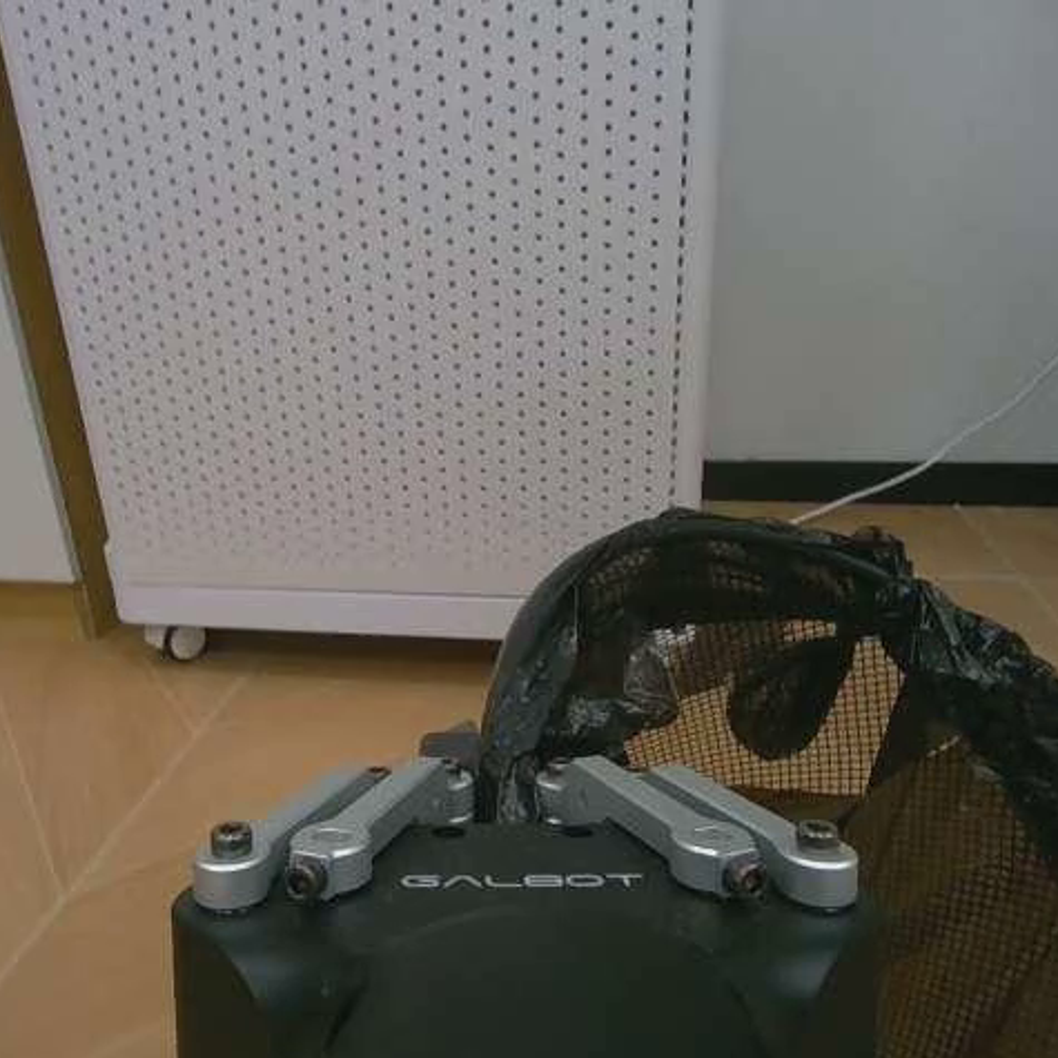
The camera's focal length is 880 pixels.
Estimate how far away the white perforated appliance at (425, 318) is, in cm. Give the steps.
Actual size: about 54.1 cm
Opposite edges: (63, 318), (704, 318)
Size in the image = 704 - 63 = 641 px
Distance = focal length * actual size / size in the image = 880 * 54.1 / 641 = 74.3 cm
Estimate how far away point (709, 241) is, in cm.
65.2
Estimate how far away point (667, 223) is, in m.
0.64
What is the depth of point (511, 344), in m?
0.69
